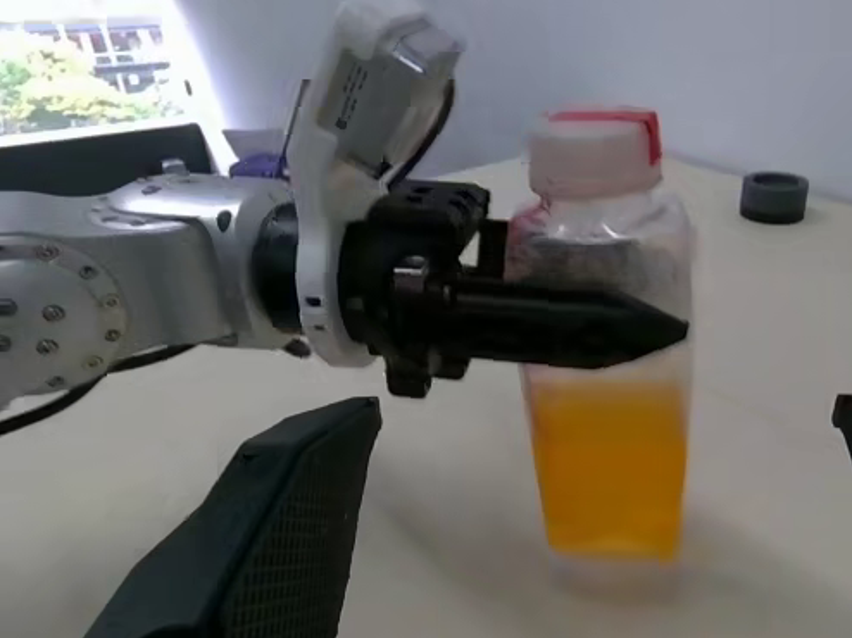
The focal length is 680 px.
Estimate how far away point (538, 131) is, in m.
0.207
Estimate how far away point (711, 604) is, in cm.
28.4
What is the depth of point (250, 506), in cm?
6.7
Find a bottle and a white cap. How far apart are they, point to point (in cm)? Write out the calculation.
Bottle: at (604, 226), depth ~ 20.9 cm
White cap: at (588, 152), depth ~ 20.0 cm
Offset in the image plane ~ 2.1 cm
Depth offset = 20.9 - 20.0 = 0.9 cm
Total distance = sqrt(offset in the image plane**2 + depth offset**2) = sqrt(2.1**2 + 0.9**2) = 2.3 cm
